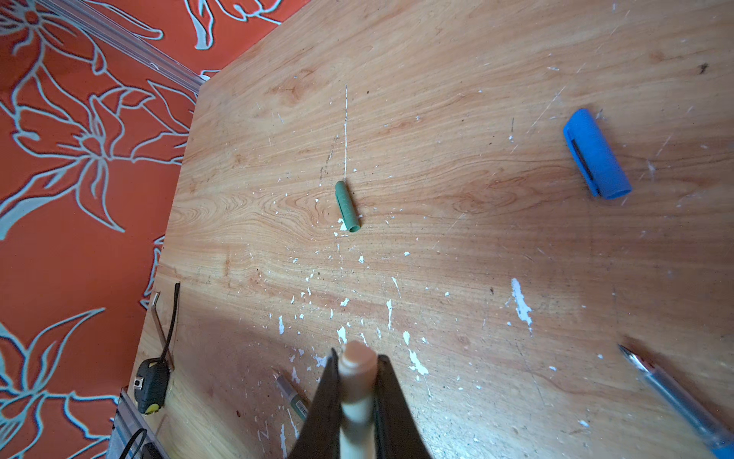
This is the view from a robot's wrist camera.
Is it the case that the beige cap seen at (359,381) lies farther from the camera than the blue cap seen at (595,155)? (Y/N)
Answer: N
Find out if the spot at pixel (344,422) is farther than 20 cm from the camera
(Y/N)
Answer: N
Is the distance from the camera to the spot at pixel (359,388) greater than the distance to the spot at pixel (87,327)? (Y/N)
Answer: N
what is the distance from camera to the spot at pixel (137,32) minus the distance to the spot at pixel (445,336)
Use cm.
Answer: ~39.3 cm
